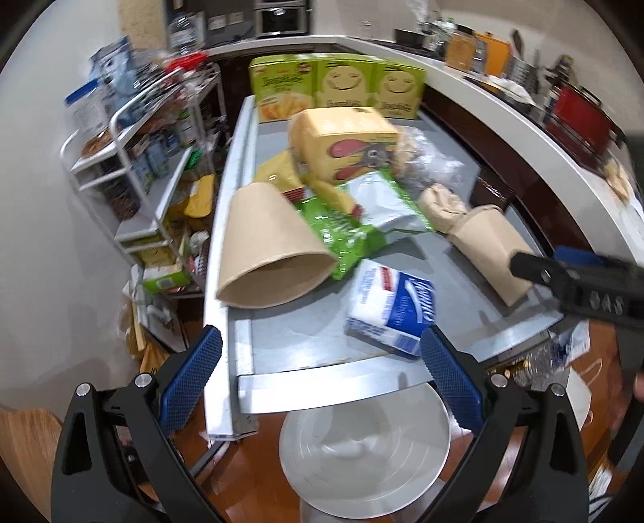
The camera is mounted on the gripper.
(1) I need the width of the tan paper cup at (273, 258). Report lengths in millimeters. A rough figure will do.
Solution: 78 millimetres
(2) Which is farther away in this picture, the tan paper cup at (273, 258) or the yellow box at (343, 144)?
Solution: the yellow box
